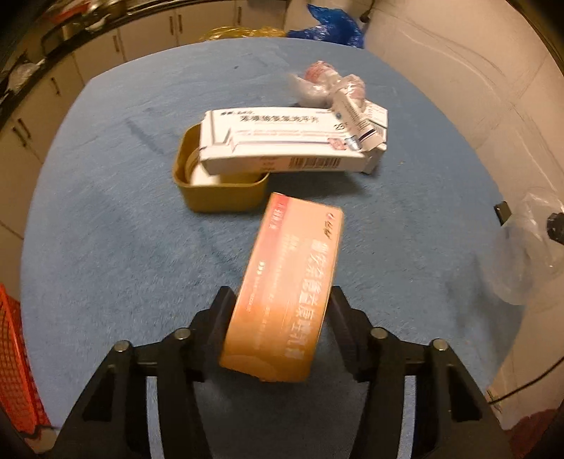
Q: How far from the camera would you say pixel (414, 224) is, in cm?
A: 15.9 centimeters
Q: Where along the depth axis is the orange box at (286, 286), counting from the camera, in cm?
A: 9.8 centimeters
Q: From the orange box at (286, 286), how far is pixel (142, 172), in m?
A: 0.144 meters
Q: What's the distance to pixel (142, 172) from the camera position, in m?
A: 0.145 meters
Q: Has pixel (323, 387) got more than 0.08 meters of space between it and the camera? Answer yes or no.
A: yes
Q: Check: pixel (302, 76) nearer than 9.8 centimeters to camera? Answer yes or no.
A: no
